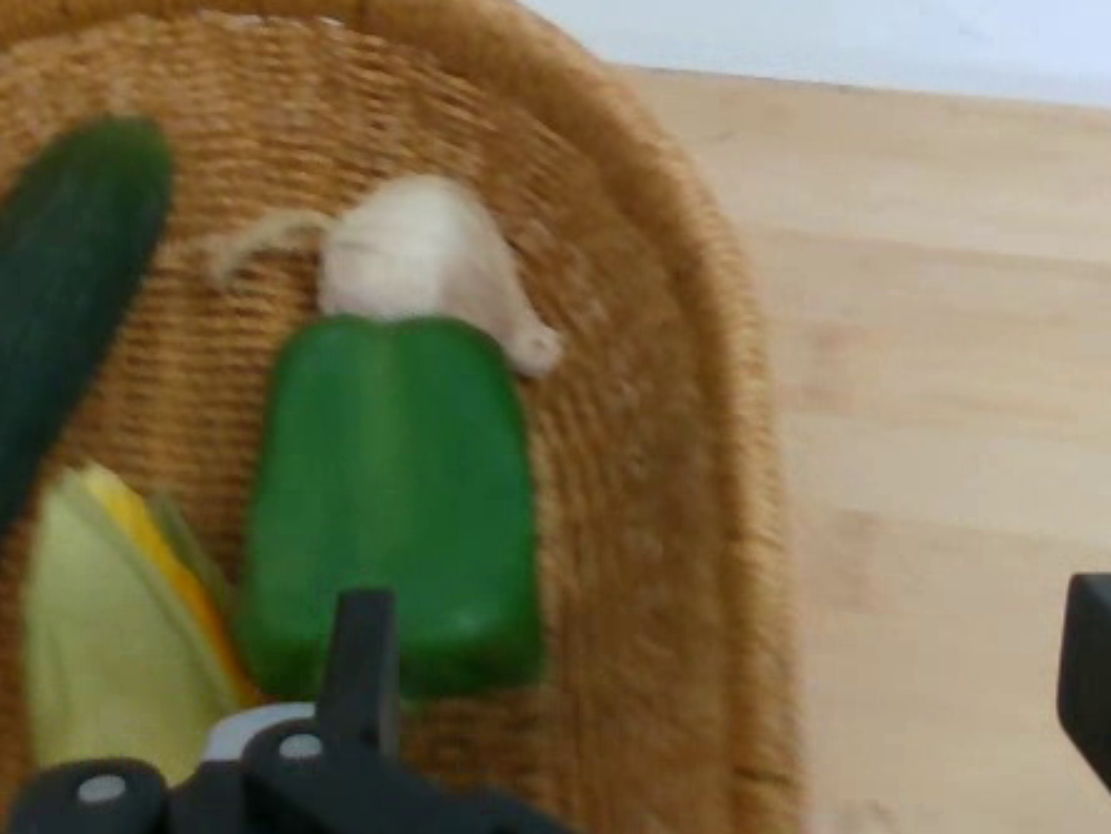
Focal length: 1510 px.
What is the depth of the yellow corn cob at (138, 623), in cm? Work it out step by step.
Real size: about 4.0 cm
Endpoints: (23, 623), (223, 623)
Size in pixels = 223 - 23 = 200 px
Depth = focal length * real size / size in pixels = 1510 * 4.0 / 200 = 30.2 cm
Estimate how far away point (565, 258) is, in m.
0.356
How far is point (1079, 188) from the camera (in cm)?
37.9
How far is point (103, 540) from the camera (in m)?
0.309
